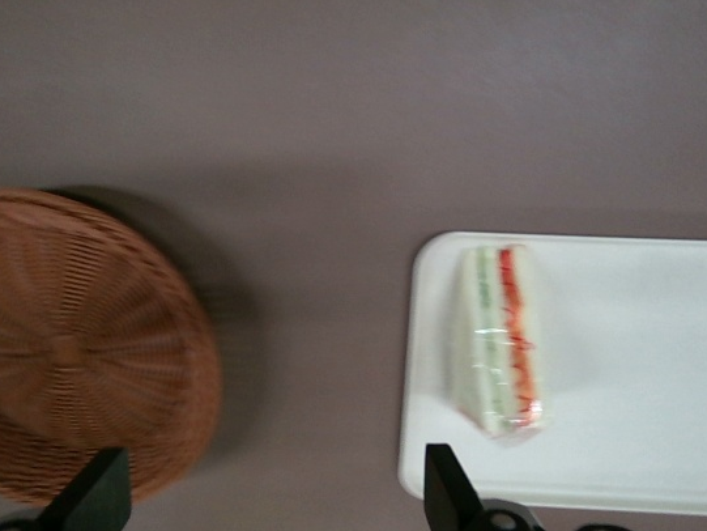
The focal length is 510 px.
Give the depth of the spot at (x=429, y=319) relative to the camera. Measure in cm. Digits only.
43.0
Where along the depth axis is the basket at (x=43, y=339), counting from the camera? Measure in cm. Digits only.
44.7
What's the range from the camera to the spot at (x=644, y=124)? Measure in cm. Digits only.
38.3
